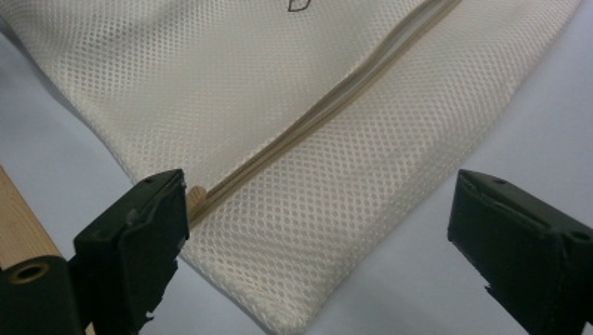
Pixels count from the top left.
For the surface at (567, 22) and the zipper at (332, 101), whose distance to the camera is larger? the surface at (567, 22)
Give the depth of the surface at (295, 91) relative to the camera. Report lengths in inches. about 8.1in
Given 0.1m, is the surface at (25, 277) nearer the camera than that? yep
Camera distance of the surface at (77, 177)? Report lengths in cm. about 18.8cm
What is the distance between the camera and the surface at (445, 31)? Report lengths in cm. about 21.0cm
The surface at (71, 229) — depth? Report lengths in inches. about 6.7in
